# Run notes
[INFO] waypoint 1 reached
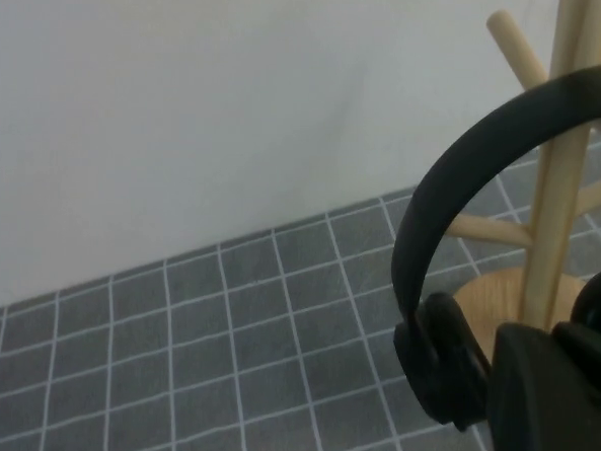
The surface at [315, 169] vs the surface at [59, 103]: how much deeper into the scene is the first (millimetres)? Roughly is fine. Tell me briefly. I'd say 77 millimeters.
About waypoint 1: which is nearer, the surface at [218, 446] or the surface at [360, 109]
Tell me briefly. The surface at [218, 446], I think.
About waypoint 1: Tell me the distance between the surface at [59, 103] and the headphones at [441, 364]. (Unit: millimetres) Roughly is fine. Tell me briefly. Around 312 millimeters, point to point.
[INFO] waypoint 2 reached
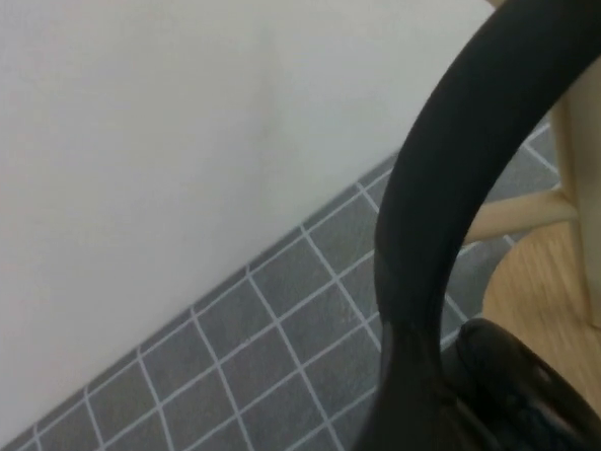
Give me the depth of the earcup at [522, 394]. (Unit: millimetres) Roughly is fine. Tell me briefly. I'd say 198 millimeters.
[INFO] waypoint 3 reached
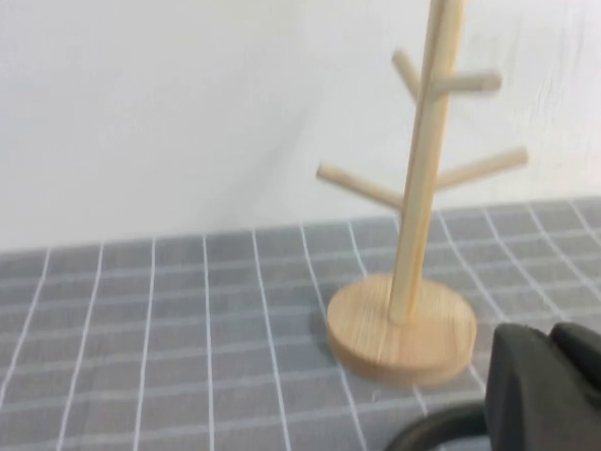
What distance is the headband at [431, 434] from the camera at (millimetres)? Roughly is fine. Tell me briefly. Approximately 398 millimeters.
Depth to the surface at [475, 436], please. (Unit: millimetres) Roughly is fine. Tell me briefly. The depth is 406 millimeters.
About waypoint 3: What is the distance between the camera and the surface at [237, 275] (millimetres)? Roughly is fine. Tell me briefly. Roughly 565 millimeters.
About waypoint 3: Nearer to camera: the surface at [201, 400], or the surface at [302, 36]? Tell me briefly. Closer: the surface at [201, 400]
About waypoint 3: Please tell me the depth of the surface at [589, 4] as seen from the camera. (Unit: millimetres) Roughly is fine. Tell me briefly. Estimated at 573 millimeters.
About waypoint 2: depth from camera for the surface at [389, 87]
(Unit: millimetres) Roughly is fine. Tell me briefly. 397 millimeters, roughly.
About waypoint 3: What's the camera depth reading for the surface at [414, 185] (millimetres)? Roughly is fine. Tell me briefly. Looks like 406 millimeters.
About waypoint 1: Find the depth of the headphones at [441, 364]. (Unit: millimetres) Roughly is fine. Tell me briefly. I'd say 300 millimeters.
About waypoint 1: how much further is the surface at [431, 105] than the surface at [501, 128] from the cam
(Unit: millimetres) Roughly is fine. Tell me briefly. Approximately 260 millimeters.
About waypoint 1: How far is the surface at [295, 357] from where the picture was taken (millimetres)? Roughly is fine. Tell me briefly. I'd say 446 millimeters.
